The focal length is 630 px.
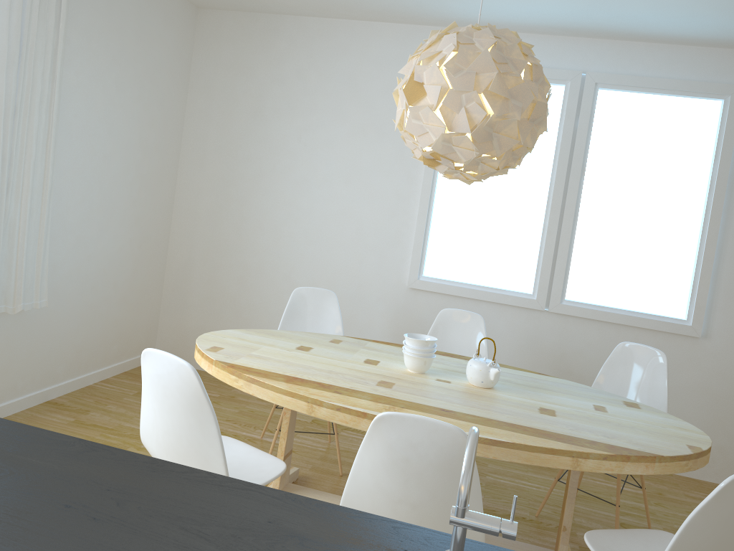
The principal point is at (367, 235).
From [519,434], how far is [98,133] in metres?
3.05

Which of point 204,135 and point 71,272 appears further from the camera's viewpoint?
point 204,135

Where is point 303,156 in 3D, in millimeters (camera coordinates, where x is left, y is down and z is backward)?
(460, -570, -4598)

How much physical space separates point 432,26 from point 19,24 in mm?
2531

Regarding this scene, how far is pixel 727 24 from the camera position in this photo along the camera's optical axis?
3.52 m

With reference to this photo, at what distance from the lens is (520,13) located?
3.84m

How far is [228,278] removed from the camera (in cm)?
476

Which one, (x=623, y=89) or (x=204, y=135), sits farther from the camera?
(x=204, y=135)

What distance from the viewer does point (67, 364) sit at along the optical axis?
12.9 feet

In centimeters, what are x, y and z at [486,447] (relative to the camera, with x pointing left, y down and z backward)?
(-40, 71, -211)

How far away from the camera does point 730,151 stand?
3911 mm

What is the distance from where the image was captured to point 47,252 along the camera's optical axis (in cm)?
351

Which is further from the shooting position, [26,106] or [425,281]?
[425,281]

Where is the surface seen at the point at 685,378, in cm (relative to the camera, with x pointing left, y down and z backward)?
(-203, 91, -404)

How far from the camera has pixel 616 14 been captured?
3624 mm

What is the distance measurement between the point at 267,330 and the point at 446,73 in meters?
1.60

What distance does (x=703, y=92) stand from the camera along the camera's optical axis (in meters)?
3.94

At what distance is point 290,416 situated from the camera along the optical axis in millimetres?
2844

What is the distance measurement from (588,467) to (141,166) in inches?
136

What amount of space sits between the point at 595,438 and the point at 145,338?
11.5 feet

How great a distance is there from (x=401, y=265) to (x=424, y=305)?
0.32 metres

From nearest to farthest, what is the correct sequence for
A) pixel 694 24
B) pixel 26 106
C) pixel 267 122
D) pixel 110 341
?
pixel 26 106, pixel 694 24, pixel 110 341, pixel 267 122

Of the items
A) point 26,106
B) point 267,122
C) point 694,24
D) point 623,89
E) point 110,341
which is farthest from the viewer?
point 267,122
